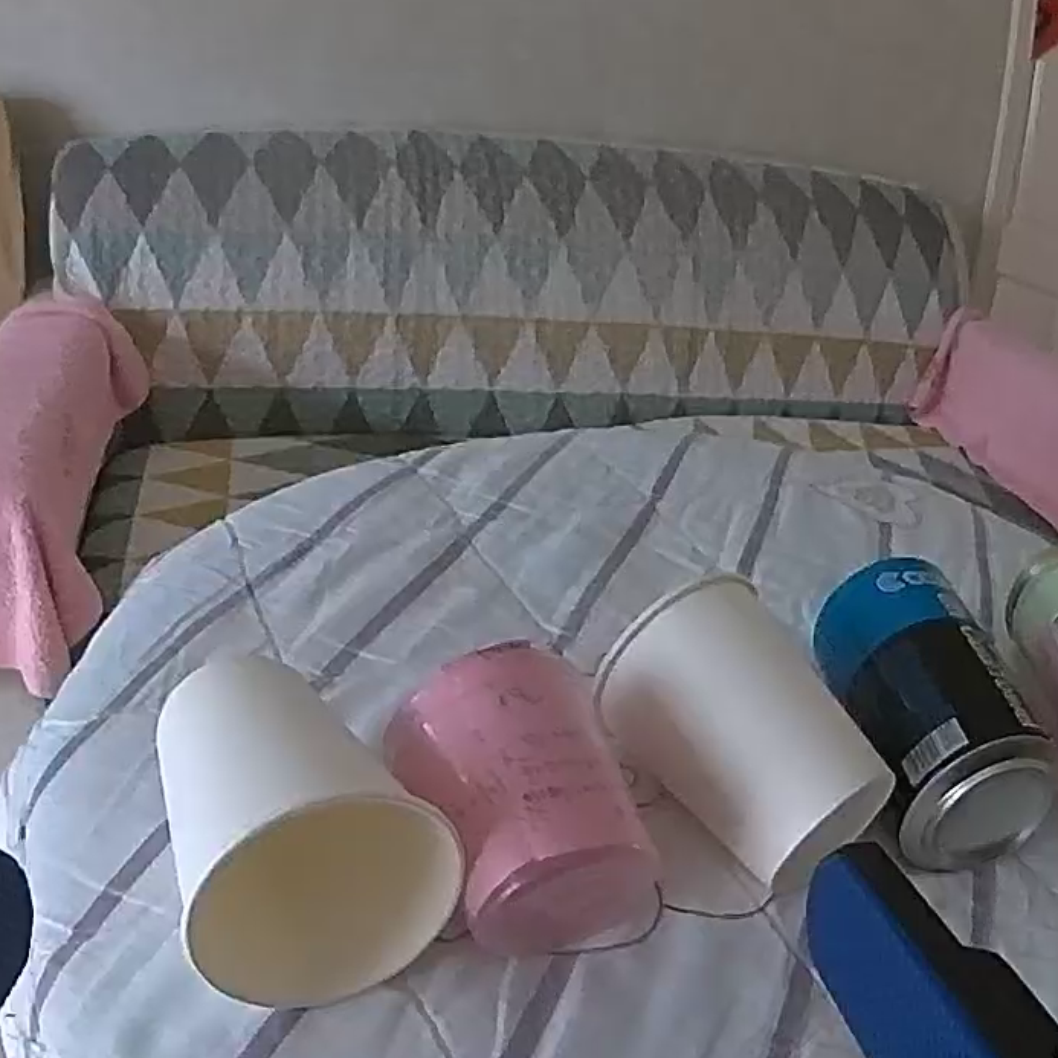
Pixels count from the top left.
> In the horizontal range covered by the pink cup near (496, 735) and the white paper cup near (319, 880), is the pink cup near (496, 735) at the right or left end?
Right.
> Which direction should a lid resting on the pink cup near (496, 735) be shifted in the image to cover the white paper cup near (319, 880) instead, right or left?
Left.
